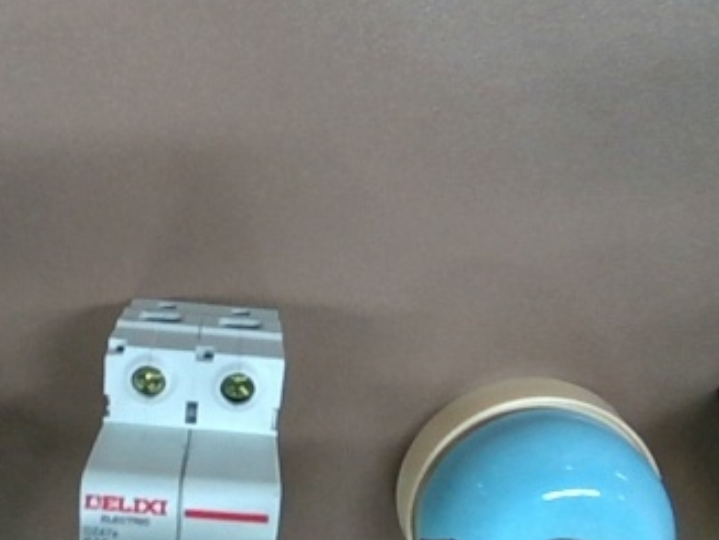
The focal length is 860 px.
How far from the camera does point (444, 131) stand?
20.3 cm

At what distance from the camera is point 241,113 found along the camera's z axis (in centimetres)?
19.7

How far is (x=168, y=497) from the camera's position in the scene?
149mm

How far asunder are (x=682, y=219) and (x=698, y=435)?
0.06 metres

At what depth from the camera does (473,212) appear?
0.685 feet

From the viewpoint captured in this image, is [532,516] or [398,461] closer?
[532,516]

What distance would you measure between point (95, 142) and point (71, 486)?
8.9cm

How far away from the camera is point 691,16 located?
20.4 cm

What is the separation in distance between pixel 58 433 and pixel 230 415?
0.217 ft

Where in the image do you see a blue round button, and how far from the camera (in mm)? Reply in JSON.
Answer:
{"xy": [534, 519], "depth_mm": 188}

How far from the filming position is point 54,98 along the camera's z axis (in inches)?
7.51

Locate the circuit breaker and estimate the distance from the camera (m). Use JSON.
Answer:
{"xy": [184, 508], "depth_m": 0.149}

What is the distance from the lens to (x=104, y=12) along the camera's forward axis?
0.19 metres

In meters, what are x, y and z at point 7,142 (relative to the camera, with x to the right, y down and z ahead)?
(-0.083, -0.030, 0.192)

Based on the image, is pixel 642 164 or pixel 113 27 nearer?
pixel 113 27

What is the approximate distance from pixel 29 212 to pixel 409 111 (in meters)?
0.09

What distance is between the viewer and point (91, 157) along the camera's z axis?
195 millimetres

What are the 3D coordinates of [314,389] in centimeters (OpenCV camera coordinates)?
(-1.2, 3.0, 21.5)
